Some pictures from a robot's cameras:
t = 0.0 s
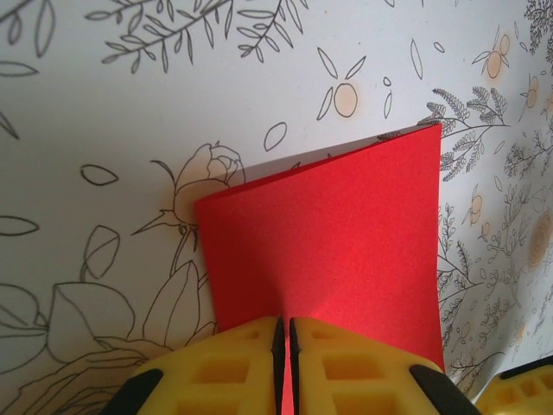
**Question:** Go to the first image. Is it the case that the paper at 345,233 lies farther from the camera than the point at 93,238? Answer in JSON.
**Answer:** {"answer": true}

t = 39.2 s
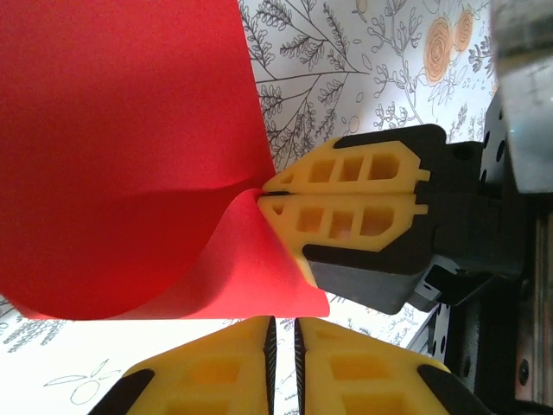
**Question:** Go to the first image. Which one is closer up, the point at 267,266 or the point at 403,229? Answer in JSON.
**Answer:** {"answer": "point at 267,266"}

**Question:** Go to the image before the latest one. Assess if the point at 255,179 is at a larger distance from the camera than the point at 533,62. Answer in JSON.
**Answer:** {"answer": false}

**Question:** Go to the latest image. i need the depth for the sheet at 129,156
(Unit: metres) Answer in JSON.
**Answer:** {"answer_m": 0.100}

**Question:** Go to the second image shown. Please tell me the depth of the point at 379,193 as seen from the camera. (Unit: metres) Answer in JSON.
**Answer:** {"answer_m": 0.107}

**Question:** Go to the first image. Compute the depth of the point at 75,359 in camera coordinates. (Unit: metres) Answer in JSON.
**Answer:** {"answer_m": 0.064}

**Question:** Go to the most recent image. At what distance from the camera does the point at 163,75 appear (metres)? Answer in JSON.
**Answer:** {"answer_m": 0.101}

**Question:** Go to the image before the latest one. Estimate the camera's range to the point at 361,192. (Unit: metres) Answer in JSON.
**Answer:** {"answer_m": 0.101}

